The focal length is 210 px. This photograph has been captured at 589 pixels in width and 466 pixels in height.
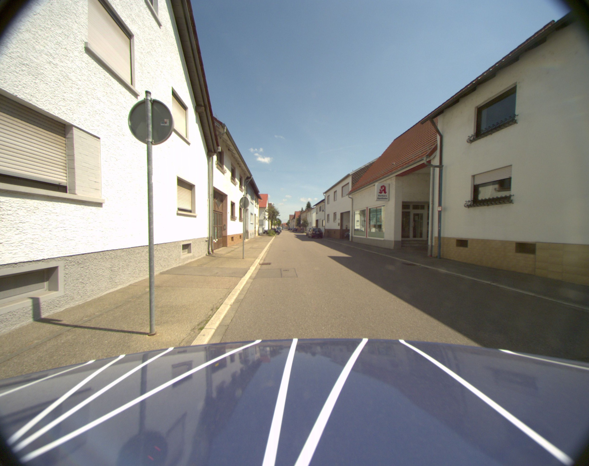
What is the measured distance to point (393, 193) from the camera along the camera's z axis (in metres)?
14.4

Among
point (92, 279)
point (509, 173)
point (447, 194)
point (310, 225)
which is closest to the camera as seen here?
point (92, 279)

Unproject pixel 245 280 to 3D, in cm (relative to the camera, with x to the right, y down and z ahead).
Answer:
(-161, 143, 655)

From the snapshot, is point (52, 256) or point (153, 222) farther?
point (153, 222)

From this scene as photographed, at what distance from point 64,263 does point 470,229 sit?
40.1 ft

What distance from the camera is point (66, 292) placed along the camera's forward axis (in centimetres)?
359

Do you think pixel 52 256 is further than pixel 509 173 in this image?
No

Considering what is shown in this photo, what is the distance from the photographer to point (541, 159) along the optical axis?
20.4 ft

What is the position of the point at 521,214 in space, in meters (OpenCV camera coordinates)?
(7.31, -0.68, 6.70)

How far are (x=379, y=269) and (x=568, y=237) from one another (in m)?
5.09

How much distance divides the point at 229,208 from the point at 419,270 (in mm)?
12345

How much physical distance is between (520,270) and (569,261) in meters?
1.26

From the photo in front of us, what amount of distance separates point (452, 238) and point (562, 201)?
378 cm

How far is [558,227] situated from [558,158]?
193 centimetres

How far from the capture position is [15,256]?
2.89 meters

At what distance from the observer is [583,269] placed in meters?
5.32

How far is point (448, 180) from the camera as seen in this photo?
9.63 meters

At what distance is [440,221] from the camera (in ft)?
32.0

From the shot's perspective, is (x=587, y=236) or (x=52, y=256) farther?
(x=587, y=236)

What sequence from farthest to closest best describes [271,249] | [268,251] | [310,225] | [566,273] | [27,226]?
1. [310,225]
2. [271,249]
3. [268,251]
4. [566,273]
5. [27,226]

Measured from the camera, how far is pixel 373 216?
17.5 metres

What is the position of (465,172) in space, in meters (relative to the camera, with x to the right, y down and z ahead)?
(7.17, -2.64, 8.76)

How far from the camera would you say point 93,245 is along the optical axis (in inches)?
161
